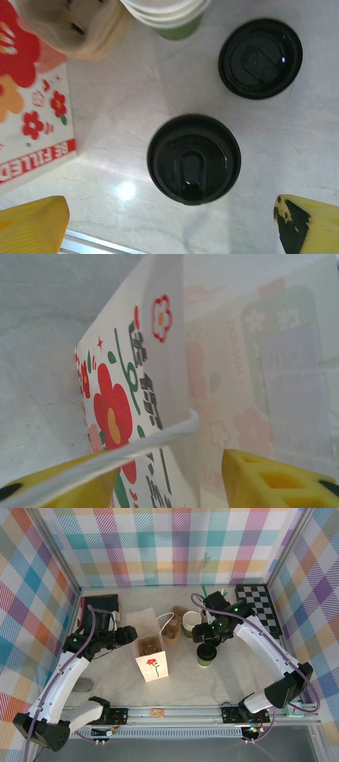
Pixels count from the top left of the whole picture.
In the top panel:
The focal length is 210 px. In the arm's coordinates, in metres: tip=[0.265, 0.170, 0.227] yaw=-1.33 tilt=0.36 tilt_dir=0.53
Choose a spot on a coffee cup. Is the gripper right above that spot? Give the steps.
Coffee cup: pixel (194, 159)
Where the gripper would land: (180, 155)
Offset right in the image ~ 0.012 m
Offset up in the image ~ -0.003 m
Image right, in the arm's axes = (cos(yaw), sin(yaw)) = (cos(-1.33), sin(-1.33)) = (0.238, -0.971)
Image up, in the arm's axes = (-sin(yaw), cos(yaw)) = (0.971, 0.238)
Move = offset right * image right + offset up * image up = 0.012 * (0.238, -0.971) + (-0.003) * (0.971, 0.238) = (0.000, -0.012) m
New position = tip + move = (0.265, 0.170) + (0.000, -0.012) = (0.265, 0.158) m
Distance to move = sqrt(0.000**2 + (-0.012)**2) = 0.012 m
Lined up (within 0.02 m)? 0.012 < 0.02, so yes
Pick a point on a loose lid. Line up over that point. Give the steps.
Loose lid: pixel (260, 58)
Where the gripper would land: (180, 155)
Offset right in the image ~ 0.092 m
Offset up in the image ~ 0.100 m
Image right, in the arm's axes = (cos(yaw), sin(yaw)) = (cos(-1.33), sin(-1.33)) = (0.238, -0.971)
Image up, in the arm's axes = (-sin(yaw), cos(yaw)) = (0.971, 0.238)
Move = offset right * image right + offset up * image up = 0.092 * (0.238, -0.971) + 0.100 * (0.971, 0.238) = (0.119, -0.066) m
New position = tip + move = (0.265, 0.170) + (0.119, -0.066) = (0.384, 0.104) m
Distance to move = sqrt(0.119**2 + (-0.066)**2) = 0.136 m
Lined up already (within 0.02 m)? 0.136 >= 0.02, so no
